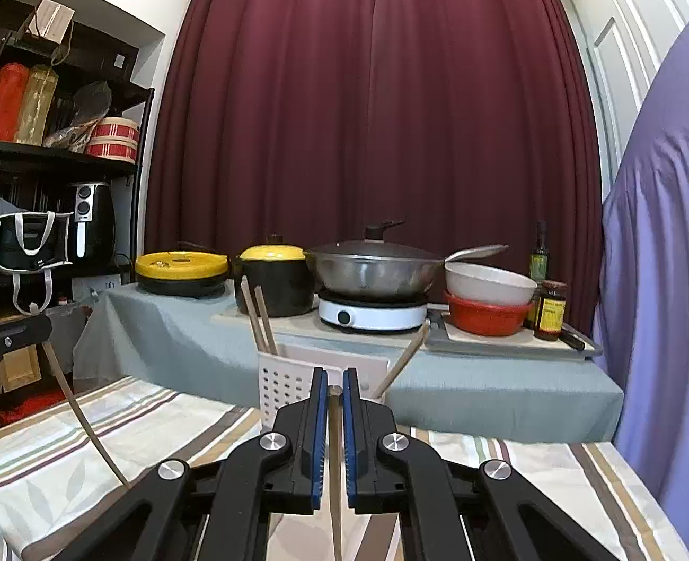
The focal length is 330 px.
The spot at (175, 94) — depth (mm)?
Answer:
Around 1140 millimetres
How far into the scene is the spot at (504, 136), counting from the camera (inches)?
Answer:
Around 36.7 inches
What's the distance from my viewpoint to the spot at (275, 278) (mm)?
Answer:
Around 776 millimetres
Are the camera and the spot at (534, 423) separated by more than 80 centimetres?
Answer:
Nope
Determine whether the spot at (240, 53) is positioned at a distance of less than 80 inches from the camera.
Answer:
Yep
